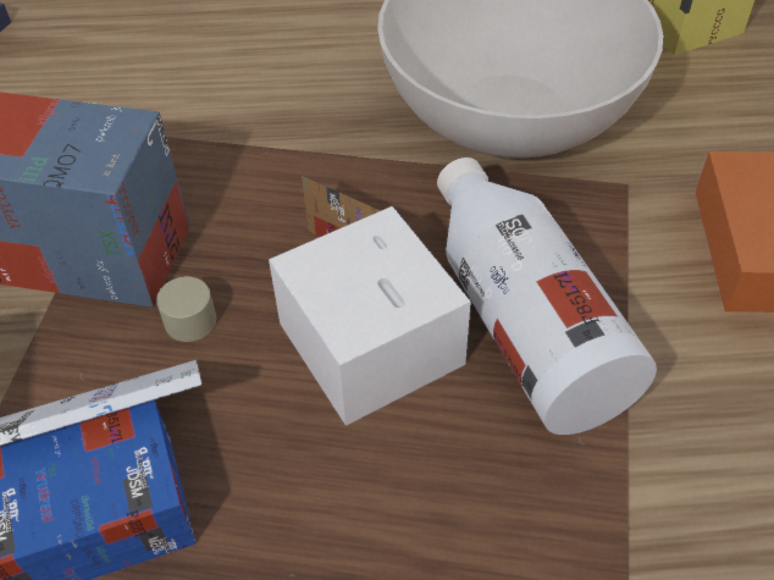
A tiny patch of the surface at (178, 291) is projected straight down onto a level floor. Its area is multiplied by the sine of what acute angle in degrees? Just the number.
90
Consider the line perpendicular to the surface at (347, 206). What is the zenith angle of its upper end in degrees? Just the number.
90
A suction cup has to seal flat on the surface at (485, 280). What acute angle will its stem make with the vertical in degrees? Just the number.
60
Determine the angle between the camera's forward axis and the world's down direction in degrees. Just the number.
39
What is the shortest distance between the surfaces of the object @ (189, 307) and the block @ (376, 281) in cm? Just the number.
4
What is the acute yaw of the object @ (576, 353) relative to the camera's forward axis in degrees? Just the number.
21
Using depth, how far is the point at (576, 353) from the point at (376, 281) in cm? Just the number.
11
